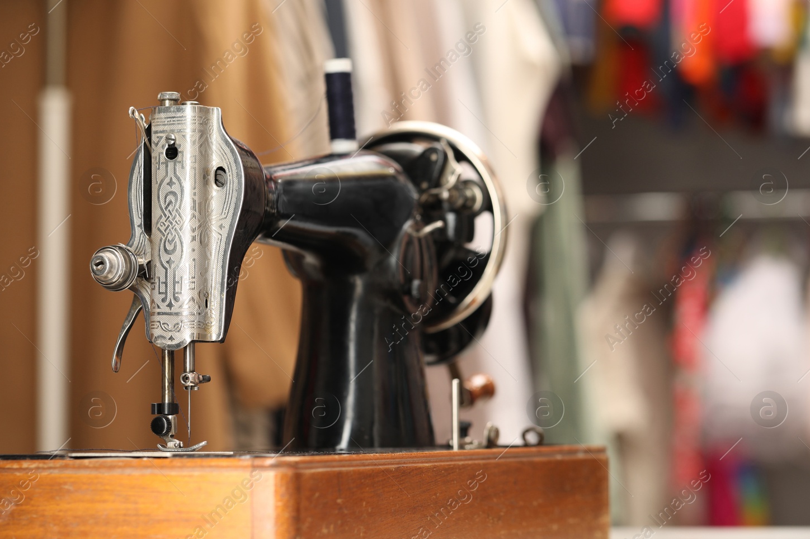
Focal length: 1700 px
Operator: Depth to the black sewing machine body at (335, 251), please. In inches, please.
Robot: The camera is 40.9 in from the black sewing machine body at (335, 251).
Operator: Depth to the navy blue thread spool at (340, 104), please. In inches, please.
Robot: The camera is 43.0 in from the navy blue thread spool at (340, 104).
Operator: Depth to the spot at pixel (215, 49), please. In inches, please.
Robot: The camera is 53.4 in from the spot at pixel (215, 49).
